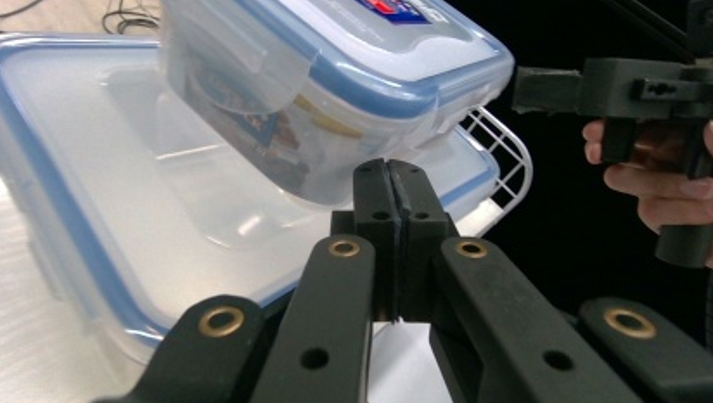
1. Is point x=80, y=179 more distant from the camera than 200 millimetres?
No.
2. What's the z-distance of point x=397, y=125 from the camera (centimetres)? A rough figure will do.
11 centimetres.
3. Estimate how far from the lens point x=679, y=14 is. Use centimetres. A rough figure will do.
86 centimetres.
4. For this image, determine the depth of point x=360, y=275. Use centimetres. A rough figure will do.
7 centimetres.
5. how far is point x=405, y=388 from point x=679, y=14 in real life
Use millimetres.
1054 millimetres.
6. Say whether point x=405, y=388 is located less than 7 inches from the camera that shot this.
No.
